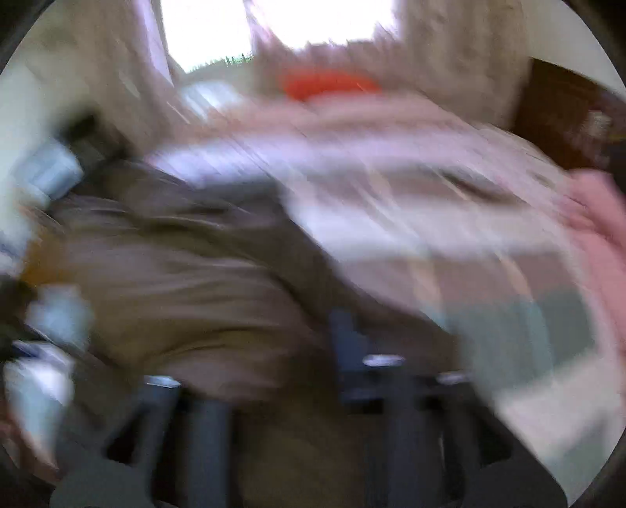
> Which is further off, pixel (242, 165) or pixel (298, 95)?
pixel (298, 95)
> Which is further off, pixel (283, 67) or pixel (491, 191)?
pixel (283, 67)
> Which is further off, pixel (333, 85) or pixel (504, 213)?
pixel (333, 85)
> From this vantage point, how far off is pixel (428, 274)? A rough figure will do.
around 35 centimeters
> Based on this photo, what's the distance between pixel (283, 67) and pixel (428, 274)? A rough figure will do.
around 131 centimeters
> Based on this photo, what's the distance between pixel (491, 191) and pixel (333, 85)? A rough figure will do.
around 94 centimeters
